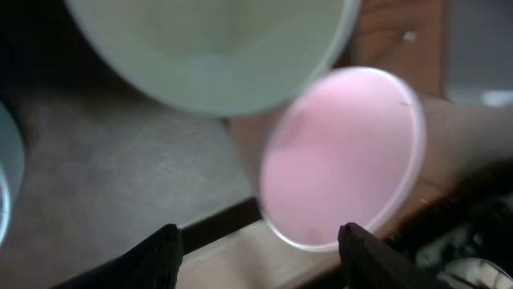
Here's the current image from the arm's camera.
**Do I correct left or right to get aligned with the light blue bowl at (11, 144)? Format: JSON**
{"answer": "left"}

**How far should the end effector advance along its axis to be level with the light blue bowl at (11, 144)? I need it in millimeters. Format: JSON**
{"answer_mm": 37}

